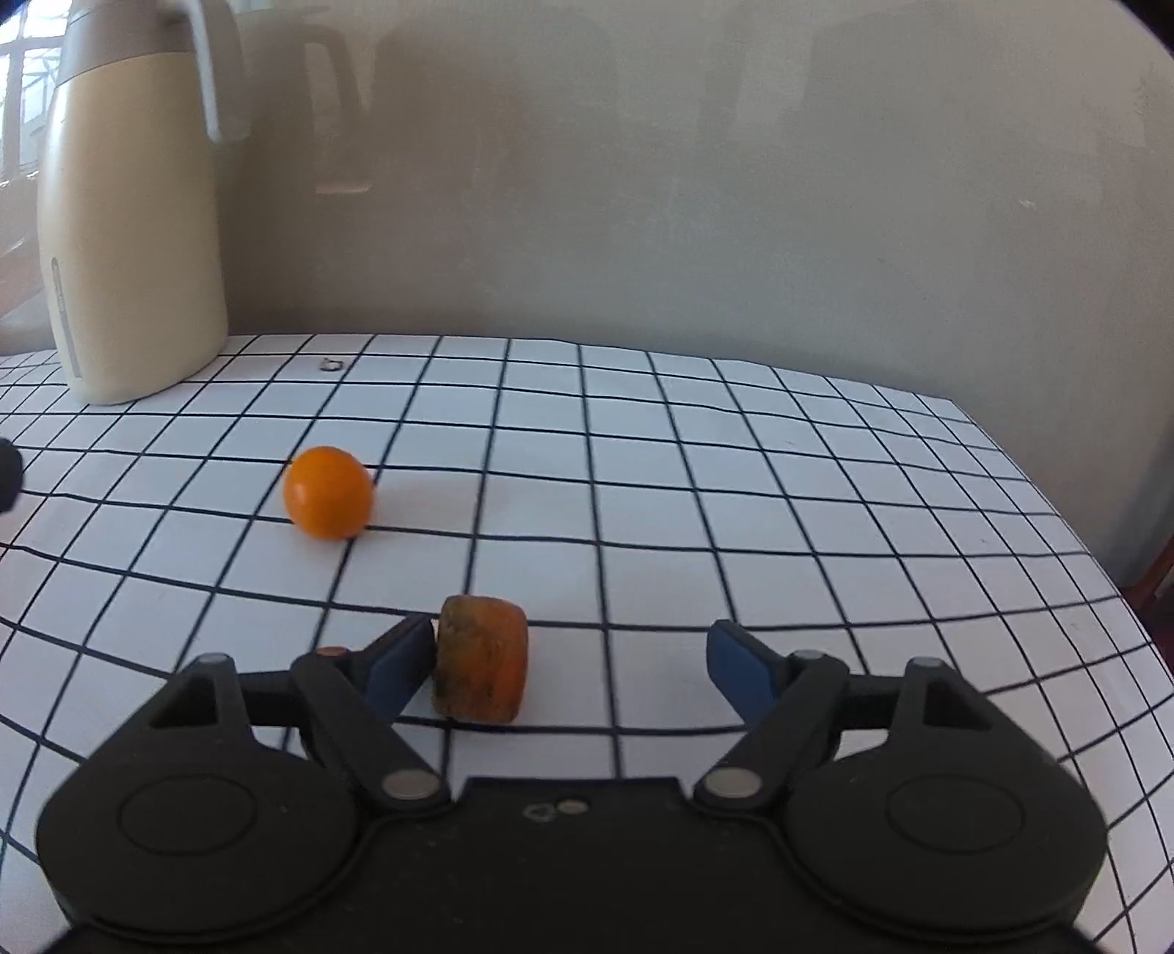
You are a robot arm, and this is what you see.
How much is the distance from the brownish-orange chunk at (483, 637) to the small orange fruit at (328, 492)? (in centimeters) 9.3 cm
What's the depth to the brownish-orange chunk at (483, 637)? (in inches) 4.9 in
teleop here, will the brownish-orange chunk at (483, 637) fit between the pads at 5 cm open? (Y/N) Y
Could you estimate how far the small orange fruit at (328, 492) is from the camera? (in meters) 0.180 m
